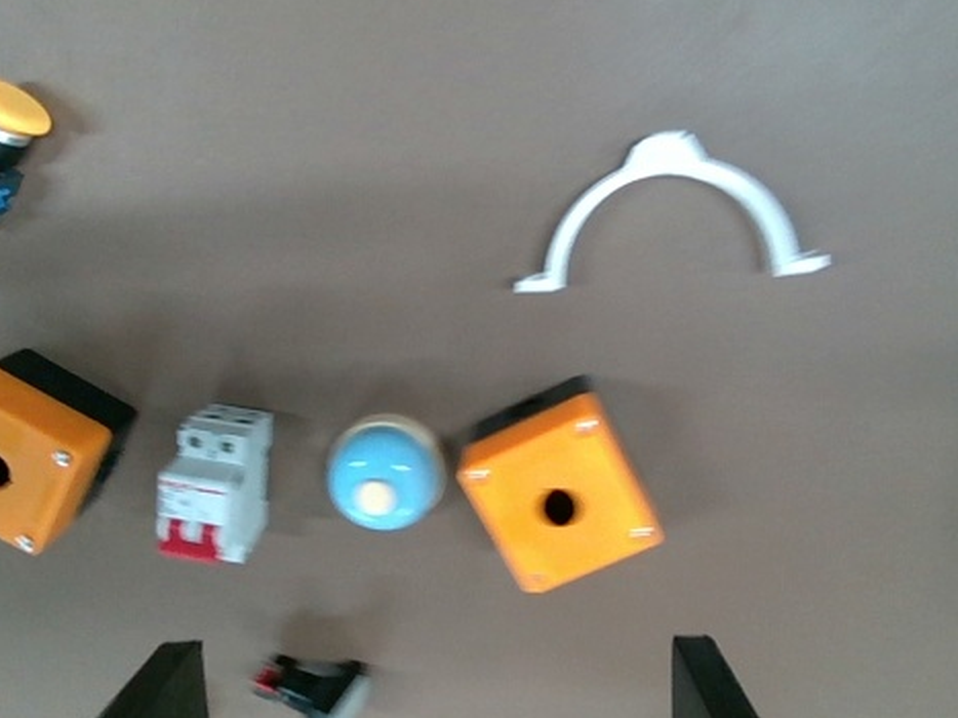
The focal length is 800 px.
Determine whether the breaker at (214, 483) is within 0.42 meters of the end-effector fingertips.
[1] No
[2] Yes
2
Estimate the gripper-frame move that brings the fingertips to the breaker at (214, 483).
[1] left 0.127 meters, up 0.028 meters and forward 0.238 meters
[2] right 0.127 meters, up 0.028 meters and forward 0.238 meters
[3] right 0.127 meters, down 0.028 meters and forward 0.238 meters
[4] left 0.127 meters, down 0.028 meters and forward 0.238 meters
4
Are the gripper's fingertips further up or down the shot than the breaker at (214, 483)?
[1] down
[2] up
1
